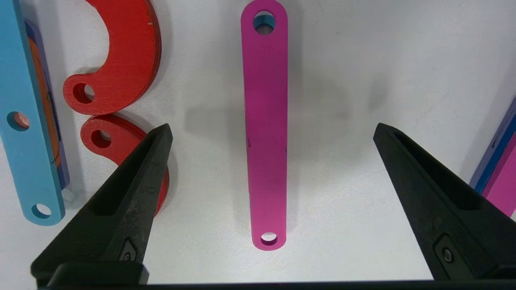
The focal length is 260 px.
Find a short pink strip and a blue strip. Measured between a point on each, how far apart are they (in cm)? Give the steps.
Short pink strip: pixel (266, 129), depth ≈ 12.8 cm
Blue strip: pixel (24, 120), depth ≈ 12.4 cm
Gap across the image ≈ 11.6 cm
Depth gap = 12.8 − 12.4 = 0.4 cm
Total distance = √(gap across the image² + depth gap²) = √(11.6² + 0.4²) = 11.6 cm
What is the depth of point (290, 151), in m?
0.14
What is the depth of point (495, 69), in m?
0.13
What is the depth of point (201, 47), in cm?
12.1
